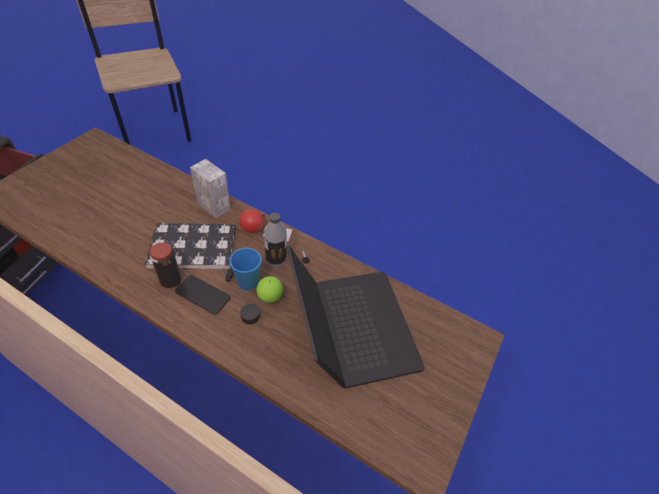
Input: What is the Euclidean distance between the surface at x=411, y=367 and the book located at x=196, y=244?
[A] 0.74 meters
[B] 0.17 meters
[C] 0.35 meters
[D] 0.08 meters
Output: [A]
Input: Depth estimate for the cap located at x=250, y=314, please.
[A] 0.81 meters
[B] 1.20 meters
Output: [B]
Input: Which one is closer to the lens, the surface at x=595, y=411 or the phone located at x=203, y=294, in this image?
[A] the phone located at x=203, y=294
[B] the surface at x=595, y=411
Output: [A]
